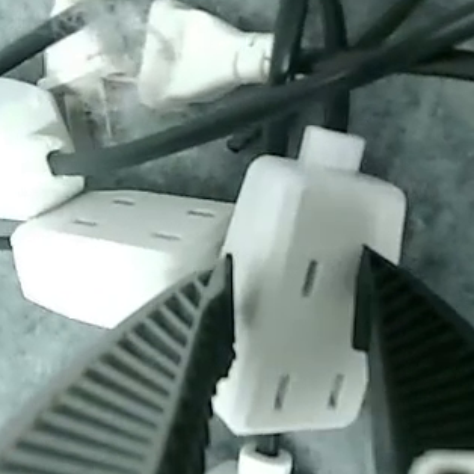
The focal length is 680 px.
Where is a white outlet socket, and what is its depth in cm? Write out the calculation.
Position in the image: (298, 295)
Edge pixels: (266, 433), (341, 134)
Span in the image = sqrt((341 - 266)**2 + (433 - 134)**2) = 308 px
Real span ~ 5.5 cm
Distance from the camera = focal length * real span / span in the image = 680 * 5.5 / 308 = 12.1 cm
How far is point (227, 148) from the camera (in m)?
0.154
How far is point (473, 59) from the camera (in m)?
0.120
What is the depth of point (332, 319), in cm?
12.6
